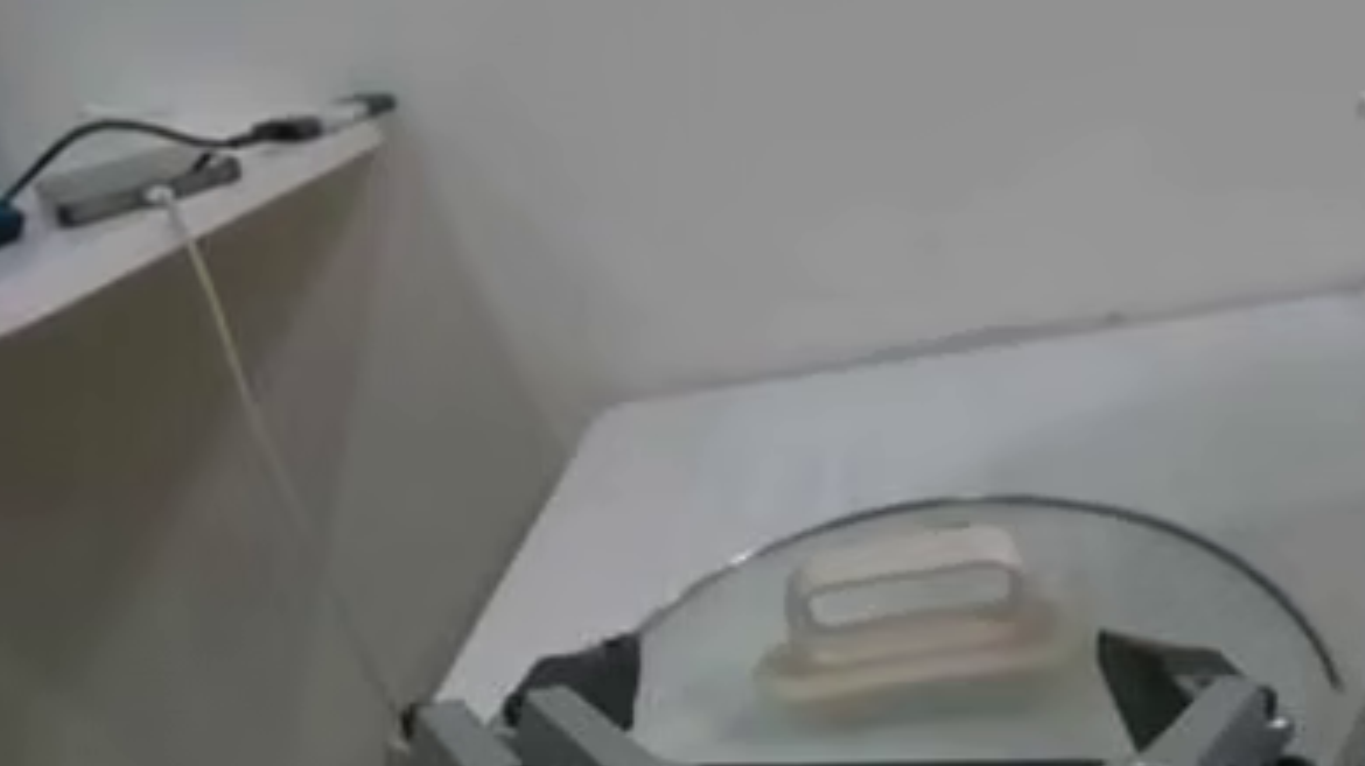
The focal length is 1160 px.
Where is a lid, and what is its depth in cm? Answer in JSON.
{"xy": [897, 634], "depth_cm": 40.4}
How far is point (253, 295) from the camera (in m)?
0.76
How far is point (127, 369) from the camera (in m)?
0.79
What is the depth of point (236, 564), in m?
0.85
